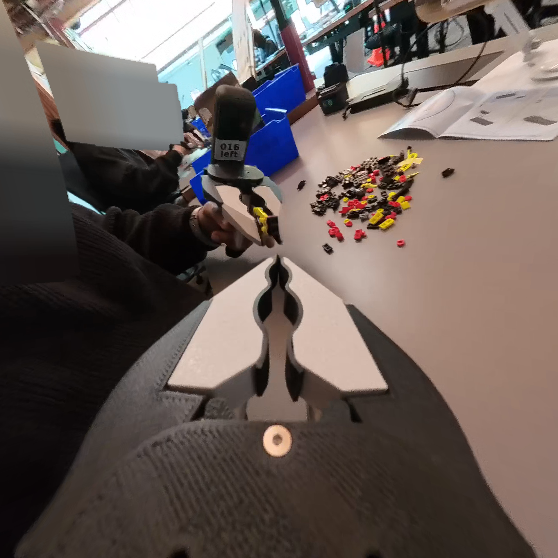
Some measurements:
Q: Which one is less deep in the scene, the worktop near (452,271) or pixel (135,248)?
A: the worktop near (452,271)
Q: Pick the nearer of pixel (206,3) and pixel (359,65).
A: pixel (359,65)
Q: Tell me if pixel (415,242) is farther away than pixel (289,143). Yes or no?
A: no
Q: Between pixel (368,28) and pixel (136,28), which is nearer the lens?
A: pixel (368,28)
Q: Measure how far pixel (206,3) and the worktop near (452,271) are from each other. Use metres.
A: 6.5m
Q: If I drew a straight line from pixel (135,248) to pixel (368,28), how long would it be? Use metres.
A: 3.4m
